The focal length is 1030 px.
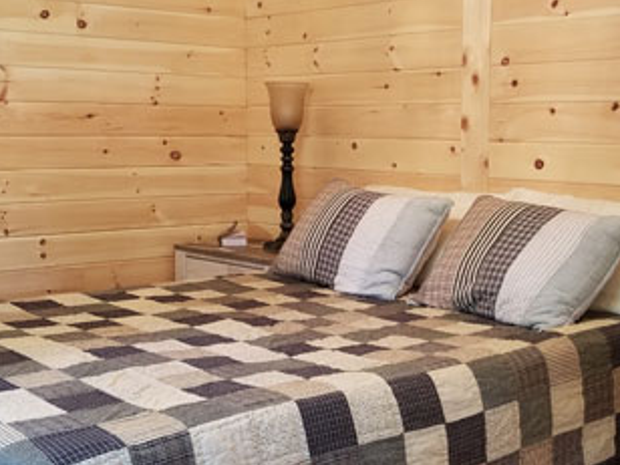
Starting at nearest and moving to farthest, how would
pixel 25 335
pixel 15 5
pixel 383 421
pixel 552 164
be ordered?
pixel 383 421
pixel 25 335
pixel 552 164
pixel 15 5

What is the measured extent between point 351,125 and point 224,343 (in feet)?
5.16

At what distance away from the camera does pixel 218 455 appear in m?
1.77

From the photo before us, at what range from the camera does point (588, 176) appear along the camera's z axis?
3003mm

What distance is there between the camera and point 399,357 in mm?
2217

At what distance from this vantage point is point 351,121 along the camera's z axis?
3.80m

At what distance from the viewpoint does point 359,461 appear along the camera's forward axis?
1949 millimetres

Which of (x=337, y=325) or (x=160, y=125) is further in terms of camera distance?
(x=160, y=125)

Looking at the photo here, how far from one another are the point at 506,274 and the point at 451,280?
0.59ft

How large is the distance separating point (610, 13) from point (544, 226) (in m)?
0.73

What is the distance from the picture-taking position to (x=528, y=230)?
8.61 ft

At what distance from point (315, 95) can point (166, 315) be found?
1465mm

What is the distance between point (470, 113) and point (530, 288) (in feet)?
3.32

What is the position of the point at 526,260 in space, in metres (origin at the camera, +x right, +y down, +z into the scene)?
(0.54, 0.07, 2.55)

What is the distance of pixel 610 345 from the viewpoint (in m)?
2.41

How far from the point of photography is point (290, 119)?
369 centimetres

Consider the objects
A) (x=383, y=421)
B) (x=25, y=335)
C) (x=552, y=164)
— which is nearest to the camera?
(x=383, y=421)

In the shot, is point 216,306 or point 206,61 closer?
point 216,306

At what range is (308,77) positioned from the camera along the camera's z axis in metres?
3.97

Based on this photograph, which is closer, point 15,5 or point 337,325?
point 337,325

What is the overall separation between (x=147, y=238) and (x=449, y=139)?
1305 mm

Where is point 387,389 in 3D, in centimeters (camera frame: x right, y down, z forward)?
(15, 31, 203)

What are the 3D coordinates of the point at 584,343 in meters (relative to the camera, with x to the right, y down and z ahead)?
(0.64, 0.26, 2.37)
